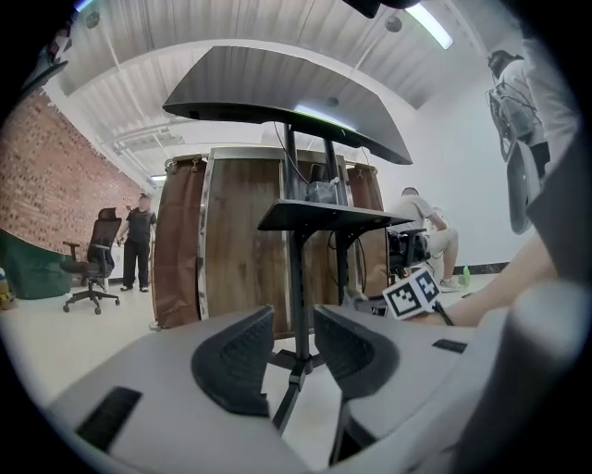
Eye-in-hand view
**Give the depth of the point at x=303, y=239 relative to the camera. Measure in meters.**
The camera is 0.491m from the point at x=303, y=239.

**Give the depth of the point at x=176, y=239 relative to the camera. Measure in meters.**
The camera is 0.542m from the point at x=176, y=239.

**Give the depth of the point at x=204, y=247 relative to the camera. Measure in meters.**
The camera is 0.535m from the point at x=204, y=247.

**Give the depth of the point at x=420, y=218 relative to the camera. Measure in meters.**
The camera is 1.025m from the point at x=420, y=218.

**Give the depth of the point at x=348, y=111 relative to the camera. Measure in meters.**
The camera is 0.506m from the point at x=348, y=111.

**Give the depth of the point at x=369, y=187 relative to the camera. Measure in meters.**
The camera is 0.798m from the point at x=369, y=187.

